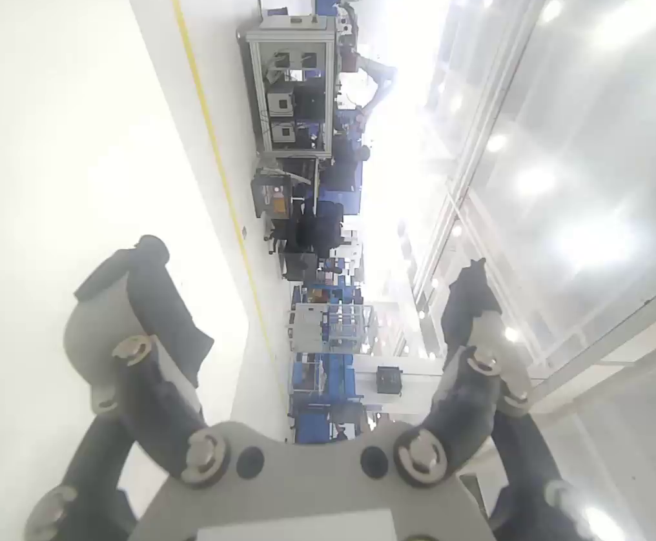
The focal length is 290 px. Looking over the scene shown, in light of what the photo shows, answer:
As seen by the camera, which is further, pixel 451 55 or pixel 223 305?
pixel 451 55

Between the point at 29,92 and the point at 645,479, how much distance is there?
17.182 ft

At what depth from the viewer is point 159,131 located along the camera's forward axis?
0.42 m

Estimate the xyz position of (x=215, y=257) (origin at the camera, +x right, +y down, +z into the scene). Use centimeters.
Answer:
(-26.0, -3.1, 65.5)

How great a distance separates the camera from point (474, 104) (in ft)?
16.95

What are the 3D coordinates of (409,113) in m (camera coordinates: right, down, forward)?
(1.721, -3.368, 6.059)

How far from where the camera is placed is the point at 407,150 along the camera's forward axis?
19.804 feet

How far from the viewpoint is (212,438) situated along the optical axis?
73 mm

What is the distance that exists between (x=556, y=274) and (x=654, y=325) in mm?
1648

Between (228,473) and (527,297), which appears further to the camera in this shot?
(527,297)

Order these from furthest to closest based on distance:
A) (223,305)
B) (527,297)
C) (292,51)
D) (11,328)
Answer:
(527,297)
(292,51)
(223,305)
(11,328)

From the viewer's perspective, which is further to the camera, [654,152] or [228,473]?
[654,152]

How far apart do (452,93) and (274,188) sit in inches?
185.82

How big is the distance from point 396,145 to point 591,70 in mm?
3160

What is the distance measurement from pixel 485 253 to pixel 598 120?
257.3 centimetres

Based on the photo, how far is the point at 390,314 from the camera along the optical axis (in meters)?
6.73

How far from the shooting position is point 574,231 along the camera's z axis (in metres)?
3.60

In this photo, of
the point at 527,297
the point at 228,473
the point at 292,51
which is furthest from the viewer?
the point at 527,297

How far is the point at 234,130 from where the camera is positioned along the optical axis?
2.51 meters

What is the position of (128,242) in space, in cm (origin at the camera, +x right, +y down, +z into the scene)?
(-26.4, -3.8, 37.2)

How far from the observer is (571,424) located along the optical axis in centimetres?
416.9

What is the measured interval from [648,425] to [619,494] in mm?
894

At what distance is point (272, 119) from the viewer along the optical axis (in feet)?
9.62
